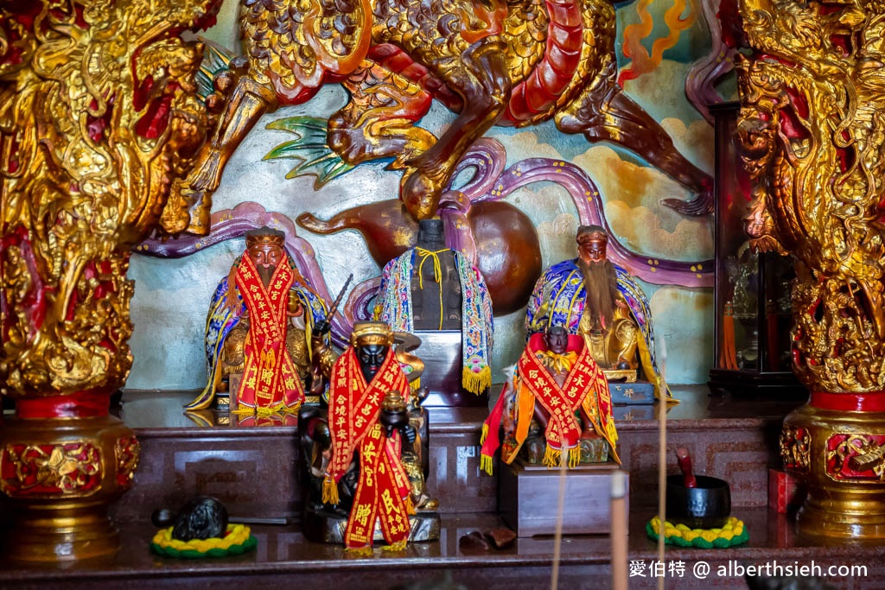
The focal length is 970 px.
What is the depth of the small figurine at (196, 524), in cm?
337.5
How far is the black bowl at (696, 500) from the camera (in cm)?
353.7
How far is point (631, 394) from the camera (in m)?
4.773
